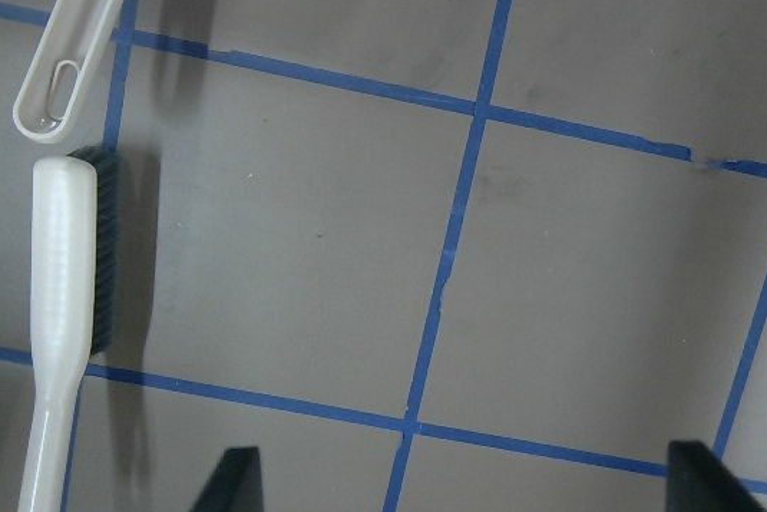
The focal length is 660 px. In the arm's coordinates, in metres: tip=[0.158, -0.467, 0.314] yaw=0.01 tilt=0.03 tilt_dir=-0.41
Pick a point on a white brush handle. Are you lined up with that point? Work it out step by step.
White brush handle: pixel (63, 218)
Spot straight below the gripper: (417, 253)
Error right in the image ~ -0.217 m
Error up in the image ~ 0.037 m
Image right, in the arm's axes = (cos(yaw), sin(yaw)) = (cos(0.01), sin(0.01)) = (1.000, 0.010)
Image up, in the arm's axes = (-sin(yaw), cos(yaw)) = (-0.010, 1.000)
Move = error right * image right + error up * image up = -0.217 * (1.000, 0.010) + 0.037 * (-0.010, 1.000) = (-0.217, 0.035) m
Target = tip + move = (0.158, -0.467) + (-0.217, 0.035) = (-0.059, -0.432) m
Length of the move = sqrt((-0.217)**2 + 0.035**2) = 0.220 m
Lined up (within 0.02 m)? 0.220 >= 0.02, so no
